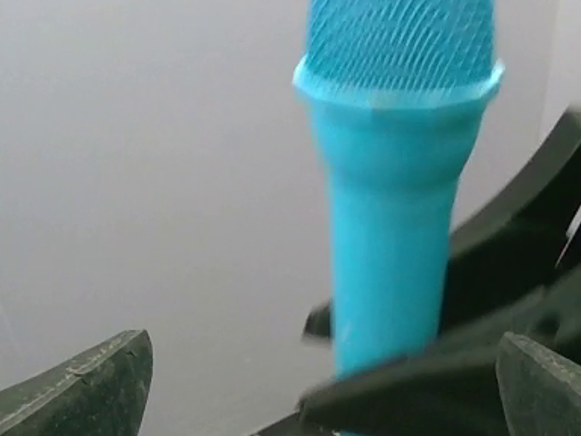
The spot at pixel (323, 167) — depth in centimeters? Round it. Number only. 76
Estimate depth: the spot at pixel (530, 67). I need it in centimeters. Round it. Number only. 86
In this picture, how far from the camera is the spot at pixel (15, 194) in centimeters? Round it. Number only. 59
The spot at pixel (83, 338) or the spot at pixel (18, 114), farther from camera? spot at pixel (83, 338)
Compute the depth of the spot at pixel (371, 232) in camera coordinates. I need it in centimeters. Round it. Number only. 16
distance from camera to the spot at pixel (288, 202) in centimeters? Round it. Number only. 75
